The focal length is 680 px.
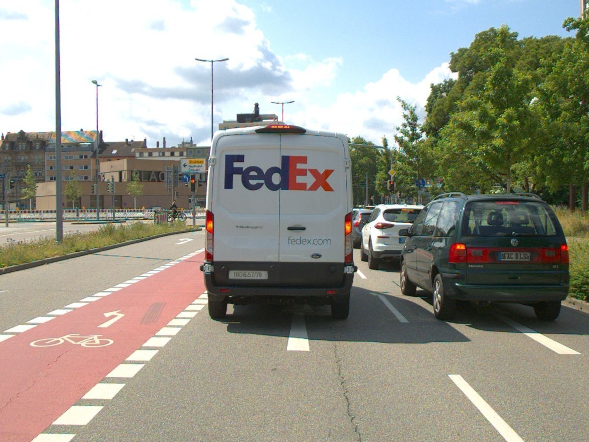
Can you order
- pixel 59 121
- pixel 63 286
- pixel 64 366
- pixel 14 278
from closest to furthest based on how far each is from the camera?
pixel 64 366
pixel 63 286
pixel 14 278
pixel 59 121

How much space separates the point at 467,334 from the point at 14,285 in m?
8.91

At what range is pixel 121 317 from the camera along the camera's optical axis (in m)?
9.70

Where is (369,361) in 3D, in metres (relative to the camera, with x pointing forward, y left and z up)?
(7.03, -0.77, -1.38)

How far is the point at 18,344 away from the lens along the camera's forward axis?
7.79m

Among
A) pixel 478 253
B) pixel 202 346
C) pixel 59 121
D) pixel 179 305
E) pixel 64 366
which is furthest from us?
pixel 59 121

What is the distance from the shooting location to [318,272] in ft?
28.3

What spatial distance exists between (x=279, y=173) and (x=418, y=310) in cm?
341

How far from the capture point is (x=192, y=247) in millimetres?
25927

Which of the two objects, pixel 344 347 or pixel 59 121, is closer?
pixel 344 347

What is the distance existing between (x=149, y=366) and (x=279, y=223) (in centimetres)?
263

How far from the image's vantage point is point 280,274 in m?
8.56

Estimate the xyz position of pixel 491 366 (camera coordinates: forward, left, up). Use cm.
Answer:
(682, -198, -139)

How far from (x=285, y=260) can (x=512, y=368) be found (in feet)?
10.0

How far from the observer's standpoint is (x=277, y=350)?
748 cm

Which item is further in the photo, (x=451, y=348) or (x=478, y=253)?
(x=478, y=253)

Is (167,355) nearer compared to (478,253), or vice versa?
(167,355)

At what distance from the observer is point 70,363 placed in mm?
6785

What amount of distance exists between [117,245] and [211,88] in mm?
30841

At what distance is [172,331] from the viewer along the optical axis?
8609 millimetres

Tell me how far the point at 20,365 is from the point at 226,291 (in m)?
2.71

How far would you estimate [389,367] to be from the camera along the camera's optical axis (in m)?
6.79

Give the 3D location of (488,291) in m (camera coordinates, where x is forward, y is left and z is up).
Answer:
(8.99, -2.56, -0.89)
